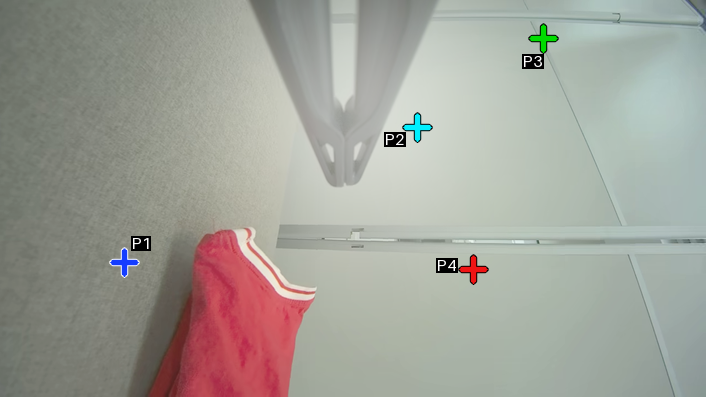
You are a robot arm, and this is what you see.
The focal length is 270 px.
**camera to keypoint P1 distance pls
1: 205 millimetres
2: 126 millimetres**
2

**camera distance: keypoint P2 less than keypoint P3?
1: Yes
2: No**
1

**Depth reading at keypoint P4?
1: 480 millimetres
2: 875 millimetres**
1

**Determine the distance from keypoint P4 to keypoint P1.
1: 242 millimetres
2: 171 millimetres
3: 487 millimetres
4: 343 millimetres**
3

